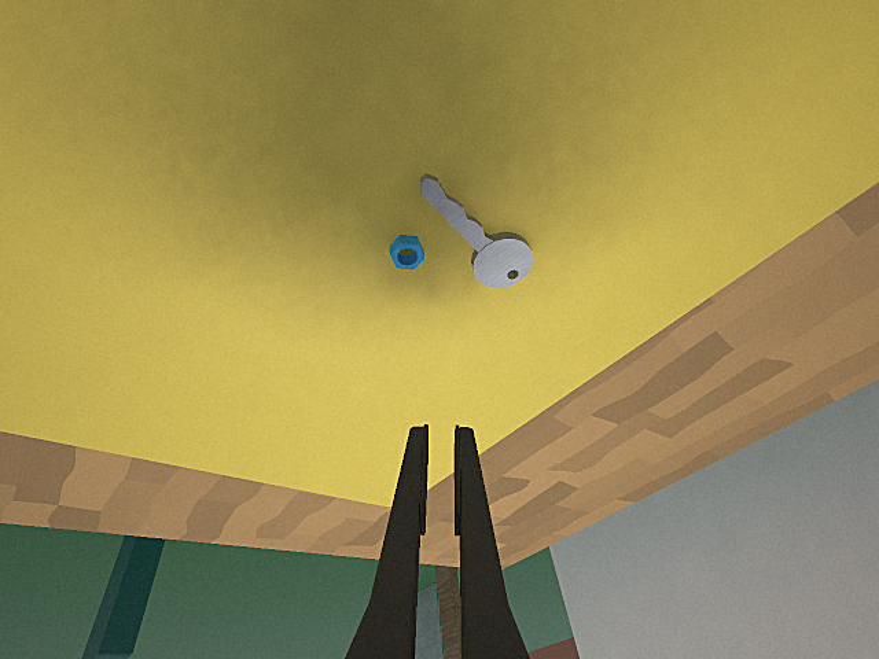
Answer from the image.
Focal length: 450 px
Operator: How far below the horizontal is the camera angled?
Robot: approx. 44 deg
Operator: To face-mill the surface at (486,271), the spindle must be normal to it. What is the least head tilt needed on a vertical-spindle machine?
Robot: approx. 0 deg
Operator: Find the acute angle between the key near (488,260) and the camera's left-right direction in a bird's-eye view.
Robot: approx. 42 deg
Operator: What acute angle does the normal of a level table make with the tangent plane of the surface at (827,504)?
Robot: approx. 0 deg
